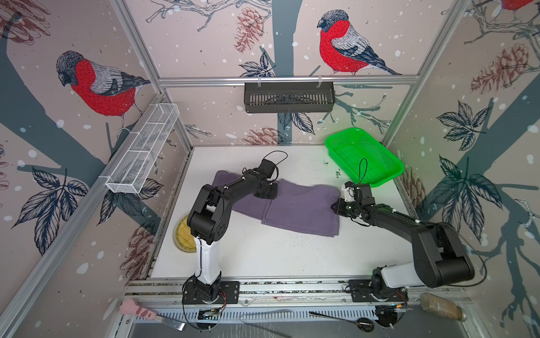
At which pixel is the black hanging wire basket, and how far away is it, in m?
(259, 97), 0.973 m
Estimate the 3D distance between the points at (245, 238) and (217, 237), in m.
0.374
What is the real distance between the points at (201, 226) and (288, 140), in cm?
84.5
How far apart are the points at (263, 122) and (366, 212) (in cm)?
74.0
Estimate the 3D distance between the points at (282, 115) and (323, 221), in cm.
60.9
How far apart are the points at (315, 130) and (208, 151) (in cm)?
66.7
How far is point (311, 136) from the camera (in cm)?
126.4
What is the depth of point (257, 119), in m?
1.166
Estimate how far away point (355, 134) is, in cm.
119.5
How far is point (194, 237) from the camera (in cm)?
56.1
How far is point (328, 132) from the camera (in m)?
1.235
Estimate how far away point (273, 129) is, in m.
1.224
